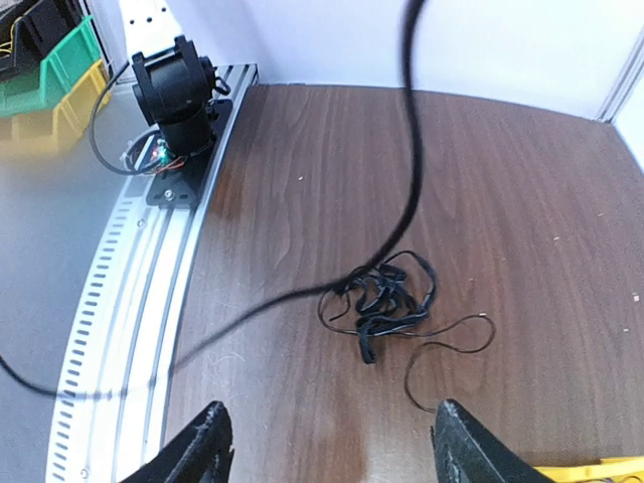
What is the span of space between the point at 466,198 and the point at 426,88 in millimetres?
267

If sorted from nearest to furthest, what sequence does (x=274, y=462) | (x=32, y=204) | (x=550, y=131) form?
(x=274, y=462)
(x=32, y=204)
(x=550, y=131)

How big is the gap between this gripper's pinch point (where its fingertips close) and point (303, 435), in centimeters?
18.8

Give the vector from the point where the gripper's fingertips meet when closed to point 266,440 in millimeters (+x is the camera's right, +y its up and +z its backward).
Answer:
(-51, -109, -151)

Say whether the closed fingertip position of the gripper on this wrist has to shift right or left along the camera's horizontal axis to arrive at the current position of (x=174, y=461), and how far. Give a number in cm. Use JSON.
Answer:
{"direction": "left", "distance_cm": 3.5}

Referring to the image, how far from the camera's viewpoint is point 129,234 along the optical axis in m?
0.345

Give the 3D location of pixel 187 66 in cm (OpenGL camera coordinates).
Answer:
(-14.0, 17.3, -29.4)

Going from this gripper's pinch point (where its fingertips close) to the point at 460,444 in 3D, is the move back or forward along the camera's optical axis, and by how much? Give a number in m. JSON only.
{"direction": "back", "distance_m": 0.020}

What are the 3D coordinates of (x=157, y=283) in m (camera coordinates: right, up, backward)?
(-0.171, -0.044, -0.316)

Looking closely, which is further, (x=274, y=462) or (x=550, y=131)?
(x=550, y=131)

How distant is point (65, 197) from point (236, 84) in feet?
1.033

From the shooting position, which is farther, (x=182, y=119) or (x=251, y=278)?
(x=182, y=119)

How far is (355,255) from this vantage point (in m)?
0.337

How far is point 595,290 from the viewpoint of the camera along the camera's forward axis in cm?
31.0

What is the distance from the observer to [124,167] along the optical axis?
1.318 ft

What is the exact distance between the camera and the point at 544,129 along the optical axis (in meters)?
0.458

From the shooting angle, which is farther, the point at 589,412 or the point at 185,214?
the point at 185,214

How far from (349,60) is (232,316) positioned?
0.433 metres

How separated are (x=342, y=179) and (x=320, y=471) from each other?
11.84 inches

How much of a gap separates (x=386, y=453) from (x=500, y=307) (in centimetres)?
17.6

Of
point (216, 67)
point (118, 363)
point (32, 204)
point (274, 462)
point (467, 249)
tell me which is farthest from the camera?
point (216, 67)

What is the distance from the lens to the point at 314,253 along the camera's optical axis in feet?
1.107

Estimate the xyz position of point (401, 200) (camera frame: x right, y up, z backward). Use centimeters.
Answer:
(8.4, 4.3, -37.4)

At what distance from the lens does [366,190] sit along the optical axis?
38.0 centimetres

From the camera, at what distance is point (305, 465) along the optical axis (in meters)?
0.233

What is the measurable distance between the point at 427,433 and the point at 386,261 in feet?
0.541

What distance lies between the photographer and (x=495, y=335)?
0.950ft
